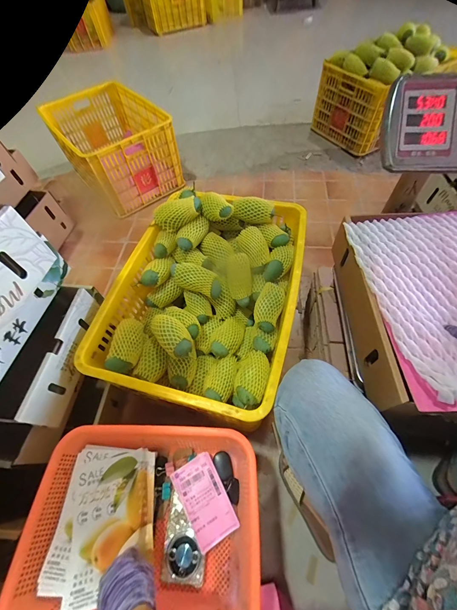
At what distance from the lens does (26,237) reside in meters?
0.404

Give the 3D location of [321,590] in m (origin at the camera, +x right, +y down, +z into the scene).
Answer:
(0.197, 0.604, 0.533)

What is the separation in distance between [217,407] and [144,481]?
0.195 meters

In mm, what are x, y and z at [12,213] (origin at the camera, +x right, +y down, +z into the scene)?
(-322, -137, 375)

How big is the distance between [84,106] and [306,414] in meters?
1.819

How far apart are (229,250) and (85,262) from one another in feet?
2.443

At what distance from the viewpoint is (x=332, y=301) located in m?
0.714

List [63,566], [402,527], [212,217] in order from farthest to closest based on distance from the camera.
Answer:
[212,217]
[63,566]
[402,527]

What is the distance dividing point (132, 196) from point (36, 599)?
1286mm

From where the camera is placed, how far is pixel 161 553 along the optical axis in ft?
1.482

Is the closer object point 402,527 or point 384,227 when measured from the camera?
point 402,527

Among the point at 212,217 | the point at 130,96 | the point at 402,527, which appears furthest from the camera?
the point at 130,96

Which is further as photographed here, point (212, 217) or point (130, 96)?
point (130, 96)

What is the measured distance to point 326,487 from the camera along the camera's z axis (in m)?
0.339

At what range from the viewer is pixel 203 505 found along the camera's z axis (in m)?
0.468

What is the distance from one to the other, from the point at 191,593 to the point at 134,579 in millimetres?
167

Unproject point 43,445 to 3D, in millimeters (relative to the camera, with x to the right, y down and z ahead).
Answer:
(-416, 315, 564)

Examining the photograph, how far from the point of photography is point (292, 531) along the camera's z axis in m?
0.595

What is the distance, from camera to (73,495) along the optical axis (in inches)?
18.53

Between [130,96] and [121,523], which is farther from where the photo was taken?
[130,96]

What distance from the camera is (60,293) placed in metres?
0.626

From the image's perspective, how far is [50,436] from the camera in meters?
0.583

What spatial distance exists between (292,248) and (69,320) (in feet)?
2.004
